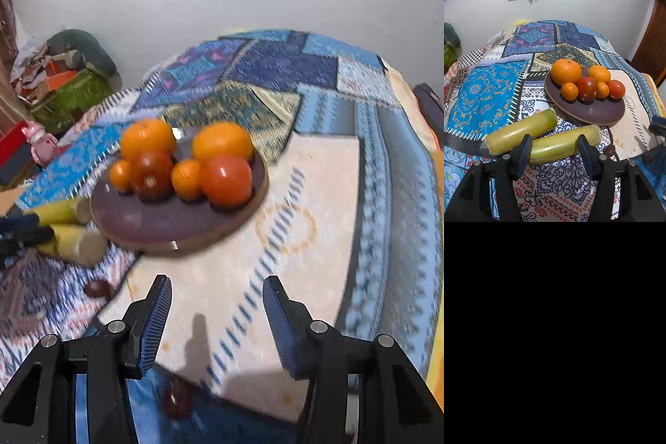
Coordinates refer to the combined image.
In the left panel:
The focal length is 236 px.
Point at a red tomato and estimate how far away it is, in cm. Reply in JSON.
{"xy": [225, 180], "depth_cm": 19.0}
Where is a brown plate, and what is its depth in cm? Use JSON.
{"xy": [146, 223], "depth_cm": 22.4}
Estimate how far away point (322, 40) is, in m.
0.405
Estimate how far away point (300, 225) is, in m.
0.194
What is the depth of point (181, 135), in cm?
29.6
